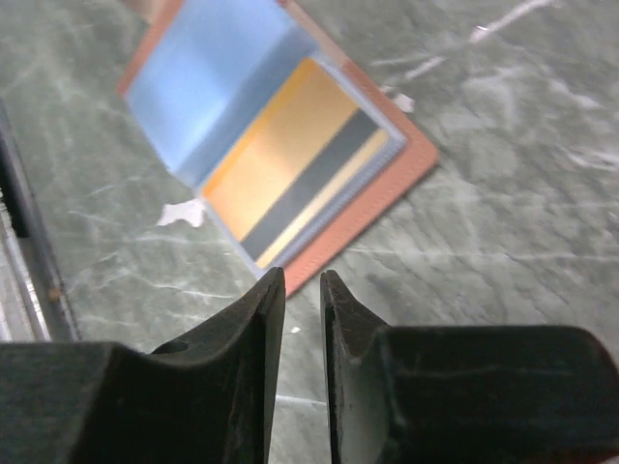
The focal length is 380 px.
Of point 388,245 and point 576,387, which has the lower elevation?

Point 388,245.

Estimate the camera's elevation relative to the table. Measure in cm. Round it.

17 centimetres.

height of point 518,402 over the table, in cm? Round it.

13 centimetres.

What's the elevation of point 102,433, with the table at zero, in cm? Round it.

15 centimetres.

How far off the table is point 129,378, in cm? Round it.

14 centimetres.

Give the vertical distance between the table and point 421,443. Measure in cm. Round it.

14 centimetres.

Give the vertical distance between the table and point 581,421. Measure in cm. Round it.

13 centimetres.

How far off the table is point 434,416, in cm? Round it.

13 centimetres.

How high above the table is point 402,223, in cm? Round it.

0 centimetres.

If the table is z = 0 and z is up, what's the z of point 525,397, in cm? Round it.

13 centimetres.

